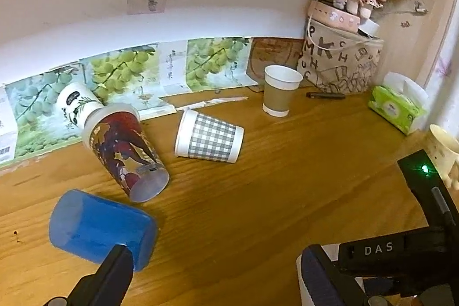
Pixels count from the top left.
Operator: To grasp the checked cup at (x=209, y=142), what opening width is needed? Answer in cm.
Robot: about 5.8 centimeters
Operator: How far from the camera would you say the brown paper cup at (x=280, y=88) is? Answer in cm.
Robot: about 44.8 centimeters
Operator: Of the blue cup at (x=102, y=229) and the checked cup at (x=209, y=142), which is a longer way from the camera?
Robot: the checked cup
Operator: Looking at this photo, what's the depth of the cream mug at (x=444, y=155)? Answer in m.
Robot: about 0.368 meters
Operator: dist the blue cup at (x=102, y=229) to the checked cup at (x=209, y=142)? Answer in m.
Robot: about 0.180 meters
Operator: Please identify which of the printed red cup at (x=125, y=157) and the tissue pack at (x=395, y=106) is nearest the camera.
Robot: the printed red cup
